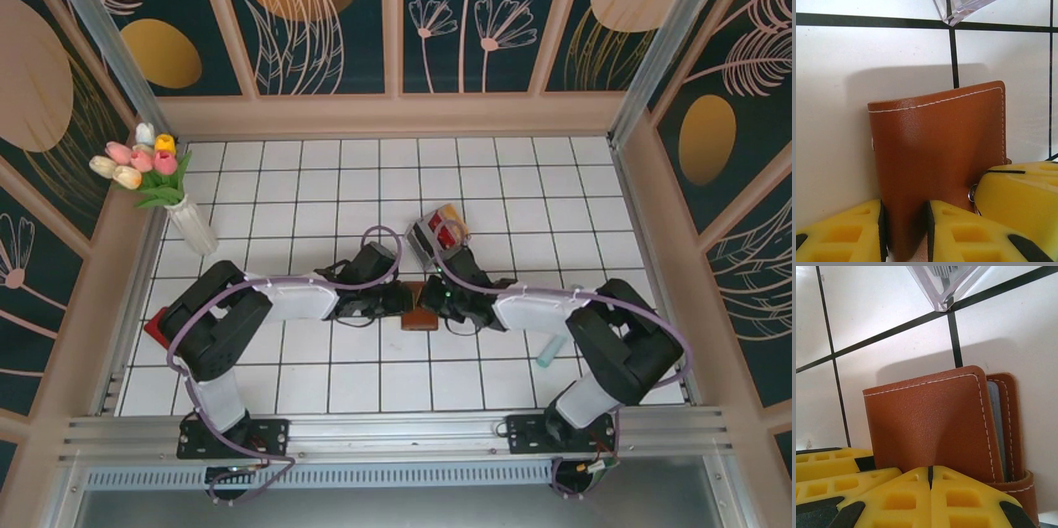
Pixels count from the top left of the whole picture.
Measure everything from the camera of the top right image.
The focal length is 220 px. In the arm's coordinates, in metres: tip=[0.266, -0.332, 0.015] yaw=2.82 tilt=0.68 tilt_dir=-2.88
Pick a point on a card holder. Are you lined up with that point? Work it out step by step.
Card holder: pixel (940, 164)
Going straight down, the gripper lands at: (907, 210)
Gap right in the image ≈ 0.011 m
Gap up in the image ≈ 0.022 m
Image right, in the arm's axes = (cos(yaw), sin(yaw)) = (cos(2.82), sin(2.82)) = (-0.949, 0.316)
Image up, in the arm's axes = (-sin(yaw), cos(yaw)) = (-0.316, -0.949)
Move = gap right · image right + gap up · image up = 0.011 · (-0.949, 0.316) + 0.022 · (-0.316, -0.949) = (-0.017, -0.017) m
Target = tip + move = (0.266, -0.332) + (-0.017, -0.017) = (0.249, -0.349) m
Distance to move = √((-0.017)² + (-0.017)²) = 0.024 m
Lined up (within 0.02 m)? 0.024 ≥ 0.02, so no
